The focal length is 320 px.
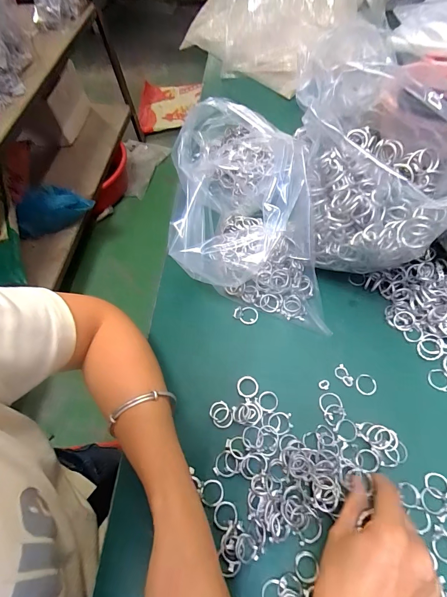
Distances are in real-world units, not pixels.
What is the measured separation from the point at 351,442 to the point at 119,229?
1.26m

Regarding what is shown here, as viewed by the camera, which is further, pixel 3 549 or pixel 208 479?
pixel 208 479

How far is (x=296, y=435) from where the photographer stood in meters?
0.32

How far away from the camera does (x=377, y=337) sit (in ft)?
1.20

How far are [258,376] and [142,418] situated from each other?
130 mm

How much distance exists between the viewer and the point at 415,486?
290 millimetres

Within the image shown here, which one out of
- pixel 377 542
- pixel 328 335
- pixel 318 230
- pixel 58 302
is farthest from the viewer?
pixel 328 335

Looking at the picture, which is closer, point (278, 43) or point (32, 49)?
point (278, 43)

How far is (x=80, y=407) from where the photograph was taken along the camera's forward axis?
1.05 m

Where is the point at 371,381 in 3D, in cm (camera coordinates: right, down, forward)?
(15.5, 8.7, 33.8)

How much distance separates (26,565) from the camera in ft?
0.65

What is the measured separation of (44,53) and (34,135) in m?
0.30

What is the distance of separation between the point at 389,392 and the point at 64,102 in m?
1.52

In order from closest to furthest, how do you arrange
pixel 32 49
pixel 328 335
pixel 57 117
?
1. pixel 328 335
2. pixel 32 49
3. pixel 57 117

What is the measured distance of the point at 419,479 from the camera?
29.3 cm

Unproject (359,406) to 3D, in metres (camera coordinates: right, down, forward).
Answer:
(0.138, 0.109, 0.328)

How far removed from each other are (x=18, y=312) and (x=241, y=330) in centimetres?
22.1

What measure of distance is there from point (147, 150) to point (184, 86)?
50.2cm

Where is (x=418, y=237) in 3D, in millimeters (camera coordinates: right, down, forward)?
(171, -53, 285)

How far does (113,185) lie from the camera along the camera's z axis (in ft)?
4.50

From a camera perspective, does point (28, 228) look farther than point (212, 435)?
Yes

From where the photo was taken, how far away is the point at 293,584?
262mm

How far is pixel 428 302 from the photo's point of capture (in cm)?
35.6
